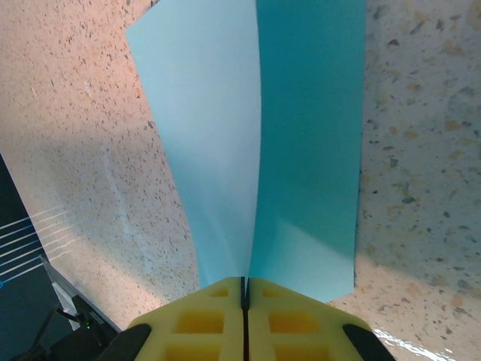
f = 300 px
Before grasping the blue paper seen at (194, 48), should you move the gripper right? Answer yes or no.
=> No
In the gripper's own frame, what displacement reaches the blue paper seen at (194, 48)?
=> 2.1 cm left, then 6.9 cm up, then 6.0 cm forward
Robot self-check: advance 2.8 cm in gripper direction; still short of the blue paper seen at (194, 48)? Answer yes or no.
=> Yes
